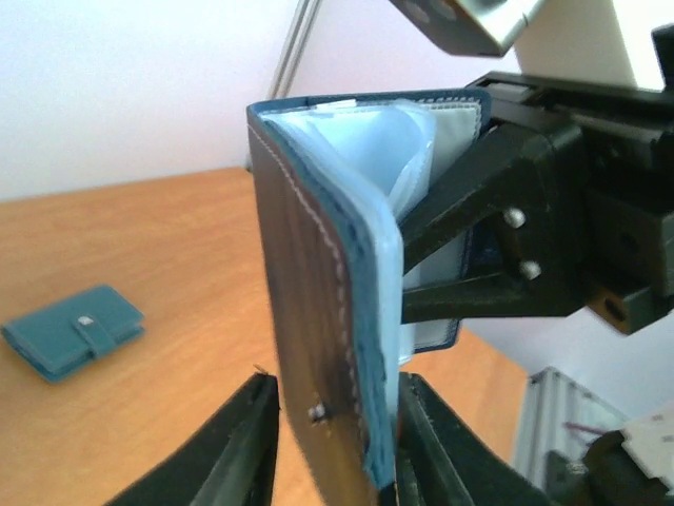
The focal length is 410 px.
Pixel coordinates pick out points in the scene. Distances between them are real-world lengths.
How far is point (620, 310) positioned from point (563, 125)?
56 mm

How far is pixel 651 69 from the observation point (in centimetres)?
10.8

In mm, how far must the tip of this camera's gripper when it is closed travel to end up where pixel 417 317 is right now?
54

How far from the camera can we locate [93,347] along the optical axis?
15.42 inches

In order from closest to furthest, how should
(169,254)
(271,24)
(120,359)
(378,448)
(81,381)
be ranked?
(378,448) < (81,381) < (120,359) < (169,254) < (271,24)

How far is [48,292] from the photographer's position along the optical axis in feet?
1.461

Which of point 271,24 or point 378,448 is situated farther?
point 271,24

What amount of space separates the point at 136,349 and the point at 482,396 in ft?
1.554

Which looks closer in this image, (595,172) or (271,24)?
(595,172)

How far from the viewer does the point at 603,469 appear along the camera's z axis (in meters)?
0.416

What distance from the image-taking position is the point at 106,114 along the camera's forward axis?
578 mm

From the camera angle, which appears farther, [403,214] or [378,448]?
[403,214]

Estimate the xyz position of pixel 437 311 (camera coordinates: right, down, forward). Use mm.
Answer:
(35, 21, 139)

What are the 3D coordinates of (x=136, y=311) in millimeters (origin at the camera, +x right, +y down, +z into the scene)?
(-214, 67, 445)

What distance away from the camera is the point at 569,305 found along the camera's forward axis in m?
0.132

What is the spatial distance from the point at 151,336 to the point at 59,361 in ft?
0.317

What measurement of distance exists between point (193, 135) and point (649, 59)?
0.729 m

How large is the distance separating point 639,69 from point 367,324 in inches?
4.12

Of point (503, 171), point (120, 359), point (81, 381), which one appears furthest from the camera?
point (120, 359)

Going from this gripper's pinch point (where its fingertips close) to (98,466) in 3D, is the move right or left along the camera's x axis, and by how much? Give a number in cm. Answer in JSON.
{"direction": "left", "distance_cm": 19.3}

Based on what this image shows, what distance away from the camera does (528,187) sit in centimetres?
11.0

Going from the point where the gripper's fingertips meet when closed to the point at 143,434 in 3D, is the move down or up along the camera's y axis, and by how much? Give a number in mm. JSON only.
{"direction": "down", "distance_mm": 132}

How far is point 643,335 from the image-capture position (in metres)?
0.659

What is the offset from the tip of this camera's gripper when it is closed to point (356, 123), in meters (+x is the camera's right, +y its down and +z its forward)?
(0.005, -0.068, 0.016)

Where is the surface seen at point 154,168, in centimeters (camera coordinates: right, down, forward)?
(-30.9, -14.1, 70.7)

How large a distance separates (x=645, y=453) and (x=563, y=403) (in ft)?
0.986

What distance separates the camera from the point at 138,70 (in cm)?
57.8
